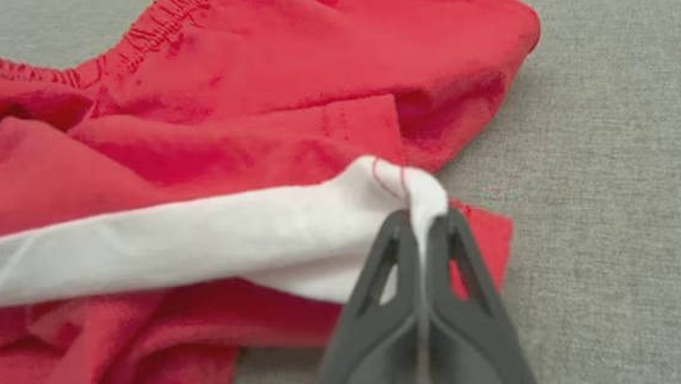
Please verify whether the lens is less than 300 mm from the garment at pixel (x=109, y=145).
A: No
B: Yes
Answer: B
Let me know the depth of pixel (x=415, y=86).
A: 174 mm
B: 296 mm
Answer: A
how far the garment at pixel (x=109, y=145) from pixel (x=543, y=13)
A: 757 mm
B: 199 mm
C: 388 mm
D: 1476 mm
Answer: B
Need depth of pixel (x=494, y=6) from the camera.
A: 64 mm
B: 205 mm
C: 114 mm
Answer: B
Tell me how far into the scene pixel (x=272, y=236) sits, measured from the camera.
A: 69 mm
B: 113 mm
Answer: B
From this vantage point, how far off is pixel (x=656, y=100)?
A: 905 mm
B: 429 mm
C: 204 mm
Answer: C
